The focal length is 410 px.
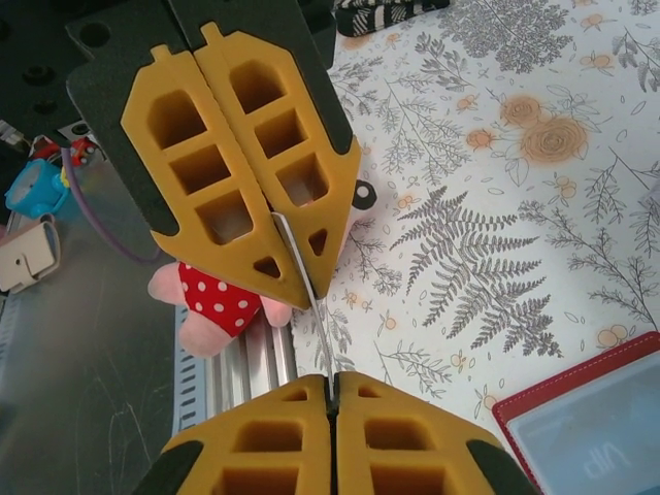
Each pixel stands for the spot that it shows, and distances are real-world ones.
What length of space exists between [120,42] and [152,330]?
41.9 cm

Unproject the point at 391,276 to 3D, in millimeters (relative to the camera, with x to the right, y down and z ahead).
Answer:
(49, 25, 331)

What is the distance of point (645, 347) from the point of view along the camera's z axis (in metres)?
0.226

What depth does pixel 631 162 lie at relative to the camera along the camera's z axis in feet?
0.909

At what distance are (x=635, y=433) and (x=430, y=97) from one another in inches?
12.17

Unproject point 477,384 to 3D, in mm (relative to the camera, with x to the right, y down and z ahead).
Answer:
(97, 91, 267)

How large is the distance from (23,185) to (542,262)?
2.714ft

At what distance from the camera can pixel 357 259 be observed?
35.5 cm

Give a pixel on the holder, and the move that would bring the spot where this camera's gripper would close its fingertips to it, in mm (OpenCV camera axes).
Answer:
[572, 378], offset (142, 44, 144)

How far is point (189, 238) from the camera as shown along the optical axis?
88mm

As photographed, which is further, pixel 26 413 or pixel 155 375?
pixel 26 413

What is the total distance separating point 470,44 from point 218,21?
1.247ft

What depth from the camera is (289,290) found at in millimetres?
96

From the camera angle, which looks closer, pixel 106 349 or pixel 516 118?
pixel 516 118

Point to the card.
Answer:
[322, 330]

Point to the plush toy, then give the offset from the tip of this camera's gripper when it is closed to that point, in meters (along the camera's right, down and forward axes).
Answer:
(211,299), offset (-0.101, 0.010, 0.248)

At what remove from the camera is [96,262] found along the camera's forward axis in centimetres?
56.6

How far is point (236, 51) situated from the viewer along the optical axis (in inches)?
3.41

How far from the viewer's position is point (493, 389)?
0.261m

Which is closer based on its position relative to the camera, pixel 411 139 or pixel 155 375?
pixel 411 139
